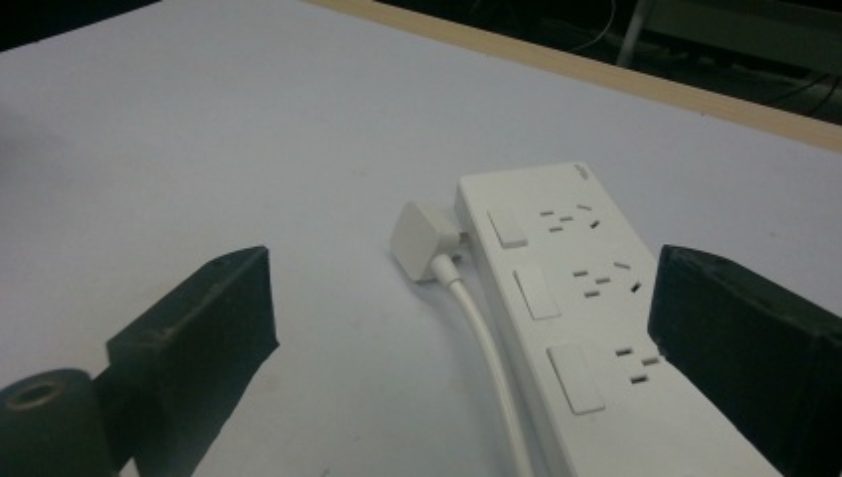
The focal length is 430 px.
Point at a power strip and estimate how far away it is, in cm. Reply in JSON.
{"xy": [626, 422], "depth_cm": 16.8}
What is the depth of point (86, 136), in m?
0.339
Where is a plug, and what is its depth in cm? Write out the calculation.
Location: (425, 233)
Edge pixels: (401, 264), (444, 209)
Size in pixels = √((444 − 401)² + (264 − 209)²) = 70 px
Actual size ≈ 3.9 cm
Distance = focal length × actual size / size in pixels = 430 × 3.9 / 70 = 24.0 cm
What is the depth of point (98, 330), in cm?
22.2
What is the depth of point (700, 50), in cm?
158.6
